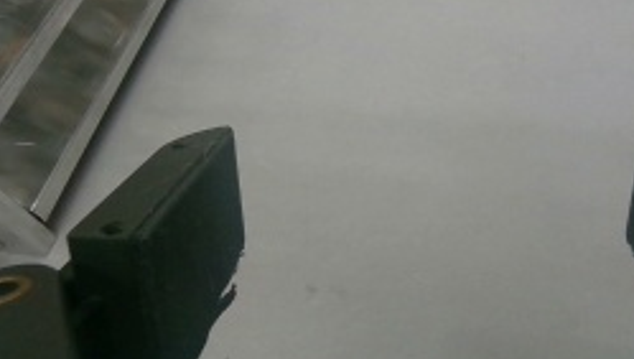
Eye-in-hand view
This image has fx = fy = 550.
please estimate depth for pixel [602, 232]
[m]
Answer: 0.145 metres
please estimate depth for pixel [604, 299]
[m]
Answer: 0.135 metres
please estimate depth for pixel [487, 54]
[m]
Answer: 0.188 metres
please estimate depth for pixel [609, 34]
[m]
Answer: 0.184 metres
please estimate depth for pixel [434, 87]
[m]
Answer: 0.183 metres
please estimate depth for pixel [622, 64]
[m]
Answer: 0.176 metres
What's the length of the vector from pixel [553, 319] to pixel [602, 232]? [m]
Answer: 0.030 metres
From the camera, how far is pixel [553, 319]? [m]
Answer: 0.134 metres
